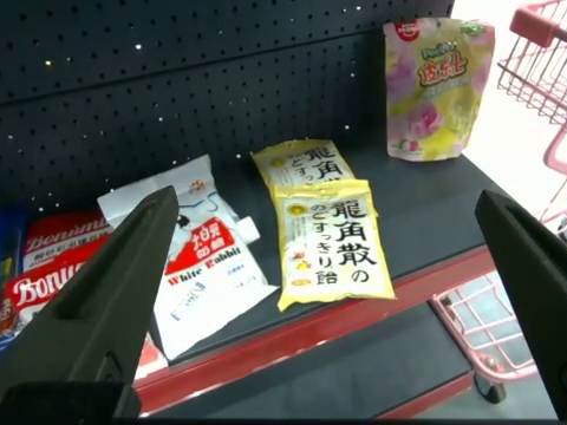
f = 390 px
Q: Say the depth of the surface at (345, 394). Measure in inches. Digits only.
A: 28.3
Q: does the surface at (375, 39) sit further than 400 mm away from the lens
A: yes
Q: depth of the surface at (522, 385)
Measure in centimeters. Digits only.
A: 84.8
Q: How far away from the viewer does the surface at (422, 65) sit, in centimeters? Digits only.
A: 53.2
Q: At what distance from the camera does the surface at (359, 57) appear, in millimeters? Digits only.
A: 567
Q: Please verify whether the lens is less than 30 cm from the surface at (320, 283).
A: no
